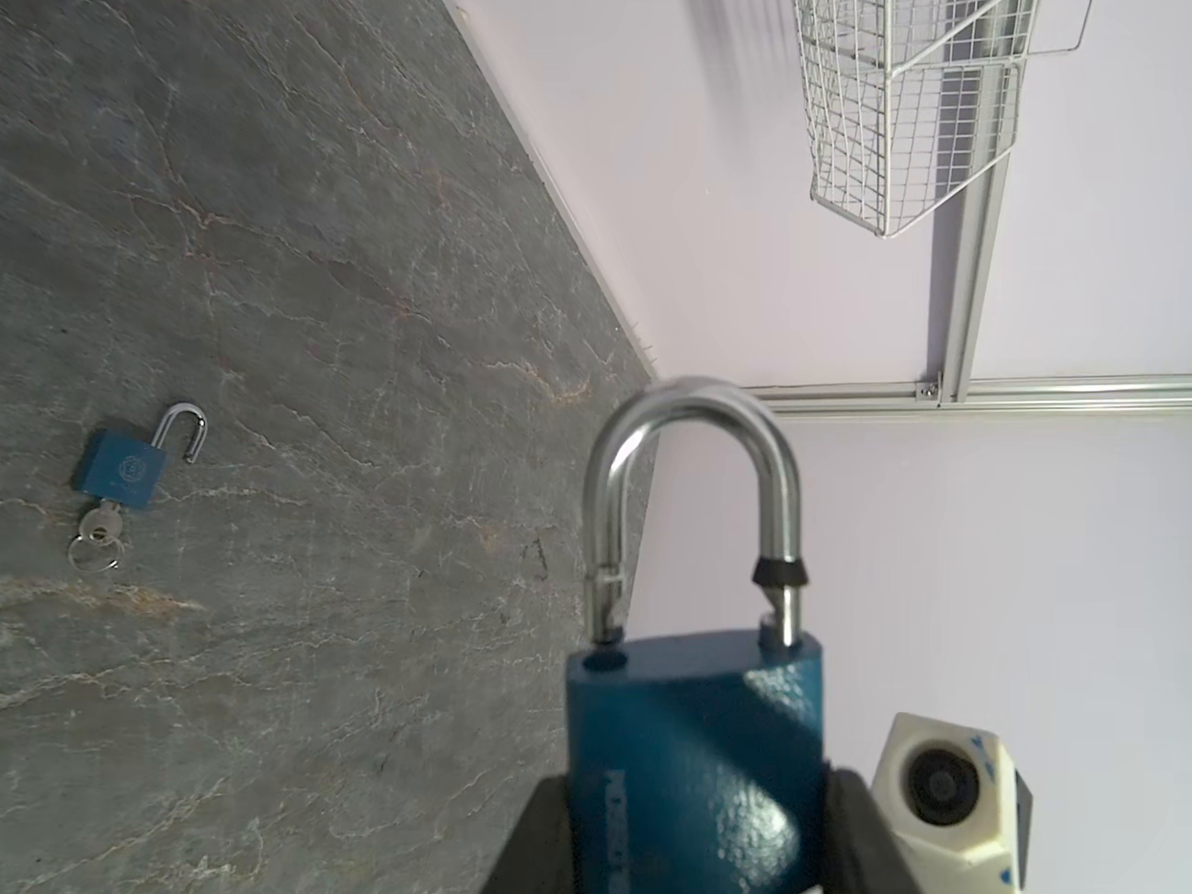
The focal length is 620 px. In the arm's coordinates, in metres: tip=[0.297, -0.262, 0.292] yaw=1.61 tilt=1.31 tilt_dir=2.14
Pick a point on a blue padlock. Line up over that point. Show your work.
Blue padlock: pixel (689, 738)
Where the gripper would land: left of the picture
Gap right in the picture: about -0.015 m (measured parallel to the ground, though from here the point appears right of the landing spot)
Gap up in the picture: about 0.018 m
Picture right, in the arm's axes = (cos(yaw), sin(yaw)) = (cos(1.61), sin(1.61)) = (-0.039, 0.999)
Picture up, in the arm's axes = (-sin(yaw), cos(yaw)) = (-0.999, -0.039)
Move = gap right * picture right + gap up * picture up = -0.015 * (-0.039, 0.999) + 0.018 * (-0.999, -0.039) = (-0.017, -0.016) m
Goal = tip + move = (0.297, -0.262) + (-0.017, -0.016) = (0.280, -0.278) m
Distance to move = sqrt((-0.017)^2 + (-0.016)^2) = 0.023 m
Lined up already (within 0.02 m)? 0.023 >= 0.02, so no
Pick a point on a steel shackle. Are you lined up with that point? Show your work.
Steel shackle: pixel (694, 398)
Where the gripper would land: left of the picture
Gap right in the picture: about -0.019 m (measured parallel to the ground, though from here the point appears right of the landing spot)
Gap up in the picture: about 0.057 m
Picture right, in the arm's axes = (cos(yaw), sin(yaw)) = (cos(1.61), sin(1.61)) = (-0.039, 0.999)
Picture up, in the arm's axes = (-sin(yaw), cos(yaw)) = (-0.999, -0.039)
Move = gap right * picture right + gap up * picture up = -0.019 * (-0.039, 0.999) + 0.057 * (-0.999, -0.039) = (-0.056, -0.021) m
Goal = tip + move = (0.297, -0.262) + (-0.056, -0.021) = (0.241, -0.283) m
Distance to move = sqrt((-0.056)^2 + (-0.021)^2) = 0.060 m
Lined up (within 0.02 m)? 0.060 >= 0.02, so no
